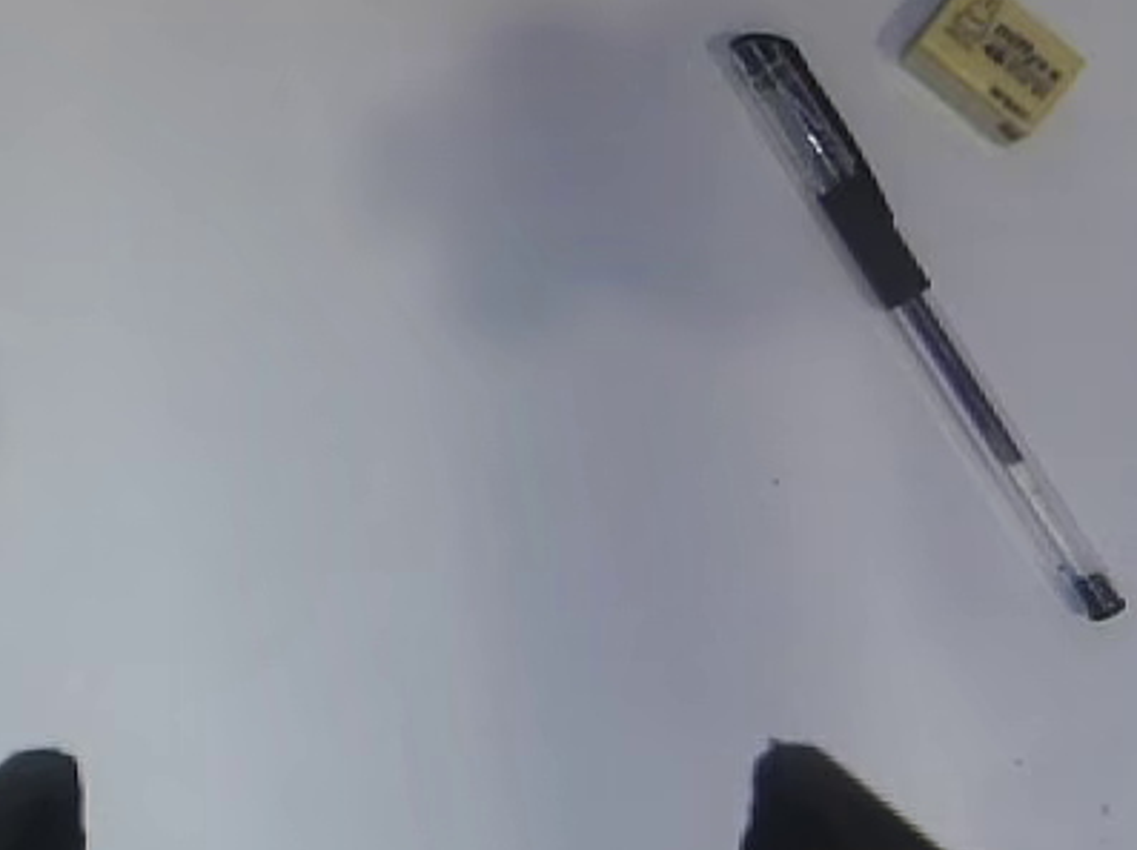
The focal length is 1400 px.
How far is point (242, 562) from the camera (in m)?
0.30
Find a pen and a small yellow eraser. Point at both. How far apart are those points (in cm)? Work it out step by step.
Pen: at (786, 95), depth ≈ 30.8 cm
Small yellow eraser: at (983, 52), depth ≈ 30.6 cm
Gap across the image ≈ 4.3 cm
Depth gap = 30.8 - 30.6 = 0.2 cm
Distance = √(gap across the image² + depth gap²) = √(4.3² + 0.2²) = 4.3 cm
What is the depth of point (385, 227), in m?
0.31
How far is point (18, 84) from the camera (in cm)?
30.0
